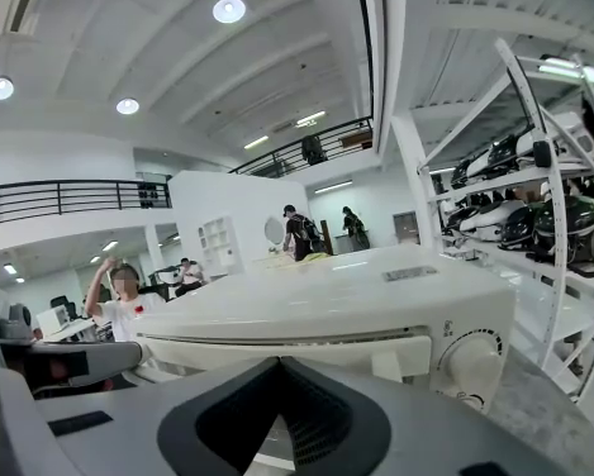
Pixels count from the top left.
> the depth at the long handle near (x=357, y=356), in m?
0.117 metres
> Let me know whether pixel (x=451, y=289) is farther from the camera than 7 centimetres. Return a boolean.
True
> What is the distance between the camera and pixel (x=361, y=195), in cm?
513.8 centimetres
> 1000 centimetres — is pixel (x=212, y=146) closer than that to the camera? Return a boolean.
True
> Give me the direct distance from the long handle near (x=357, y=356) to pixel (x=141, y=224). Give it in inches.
208.8 inches
